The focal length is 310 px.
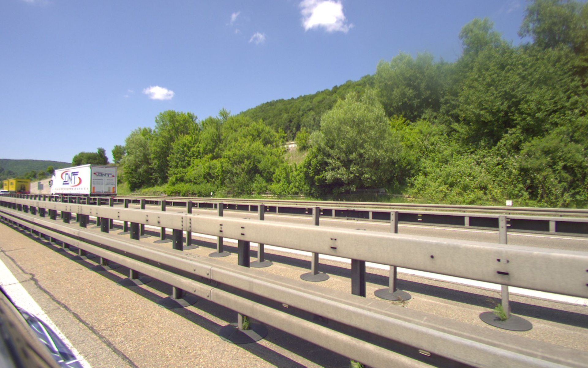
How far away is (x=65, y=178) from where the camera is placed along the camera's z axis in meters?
36.8

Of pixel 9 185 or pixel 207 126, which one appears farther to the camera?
pixel 9 185

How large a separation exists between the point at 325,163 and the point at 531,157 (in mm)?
14214

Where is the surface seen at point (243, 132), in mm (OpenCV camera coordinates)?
(-5899, -6247, 38978)

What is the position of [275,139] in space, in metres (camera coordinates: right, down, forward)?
(-1.95, -5.75, 41.44)

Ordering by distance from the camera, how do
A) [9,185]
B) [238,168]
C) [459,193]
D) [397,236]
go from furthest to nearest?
1. [9,185]
2. [238,168]
3. [459,193]
4. [397,236]

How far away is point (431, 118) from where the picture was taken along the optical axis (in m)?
29.5

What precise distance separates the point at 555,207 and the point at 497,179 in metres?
3.84

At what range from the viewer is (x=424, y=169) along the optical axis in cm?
2526

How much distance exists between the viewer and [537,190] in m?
19.0

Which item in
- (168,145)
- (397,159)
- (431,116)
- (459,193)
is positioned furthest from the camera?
(168,145)

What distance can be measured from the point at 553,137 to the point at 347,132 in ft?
41.0

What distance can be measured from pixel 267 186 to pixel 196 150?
17362 mm

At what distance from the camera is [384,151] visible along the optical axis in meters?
24.1

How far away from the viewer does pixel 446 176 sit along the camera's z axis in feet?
74.6

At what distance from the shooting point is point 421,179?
2395 cm

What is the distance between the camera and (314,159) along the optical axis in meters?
27.0

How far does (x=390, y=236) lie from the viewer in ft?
33.6

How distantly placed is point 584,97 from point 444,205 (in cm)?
1071

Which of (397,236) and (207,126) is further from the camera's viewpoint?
(207,126)

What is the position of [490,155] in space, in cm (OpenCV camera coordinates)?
(1461, -196, 2224)

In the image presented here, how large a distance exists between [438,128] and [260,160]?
17.8 m

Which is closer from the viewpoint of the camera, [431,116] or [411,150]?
[411,150]
